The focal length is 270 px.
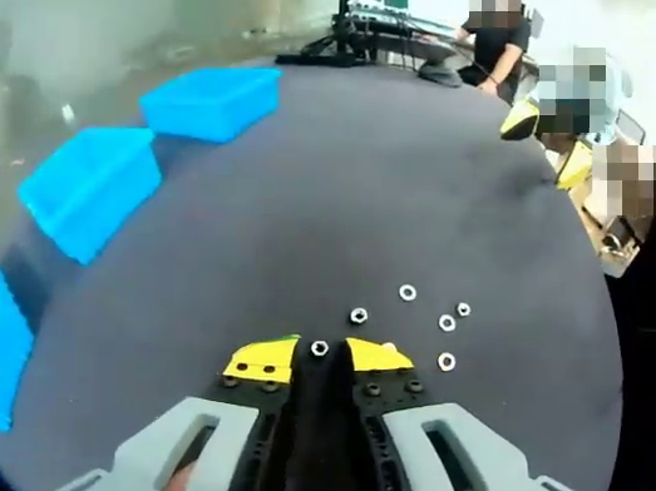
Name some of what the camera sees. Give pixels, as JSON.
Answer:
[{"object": "bin", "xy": [89, 187]}]

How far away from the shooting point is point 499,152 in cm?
27.1

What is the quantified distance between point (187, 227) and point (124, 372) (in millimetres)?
110

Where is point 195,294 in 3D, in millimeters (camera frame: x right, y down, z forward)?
(-77, 30, 139)

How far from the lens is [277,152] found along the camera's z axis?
23.6cm

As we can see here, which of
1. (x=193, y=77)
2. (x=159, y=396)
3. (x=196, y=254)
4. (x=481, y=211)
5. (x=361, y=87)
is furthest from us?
(x=361, y=87)

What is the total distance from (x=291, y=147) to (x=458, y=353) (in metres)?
0.22

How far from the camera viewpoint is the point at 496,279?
152mm

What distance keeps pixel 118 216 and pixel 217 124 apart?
13.3cm

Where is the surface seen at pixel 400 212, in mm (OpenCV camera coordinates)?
(53, -24, 189)

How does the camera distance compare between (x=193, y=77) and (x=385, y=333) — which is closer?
(x=385, y=333)

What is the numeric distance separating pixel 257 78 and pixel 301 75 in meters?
0.18

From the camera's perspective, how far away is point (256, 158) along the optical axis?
229mm

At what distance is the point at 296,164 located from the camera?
0.22 meters

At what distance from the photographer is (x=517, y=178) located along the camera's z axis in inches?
9.21

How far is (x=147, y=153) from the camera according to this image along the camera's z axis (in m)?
0.17

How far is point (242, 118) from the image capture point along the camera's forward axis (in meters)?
0.26

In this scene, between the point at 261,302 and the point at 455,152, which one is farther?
the point at 455,152
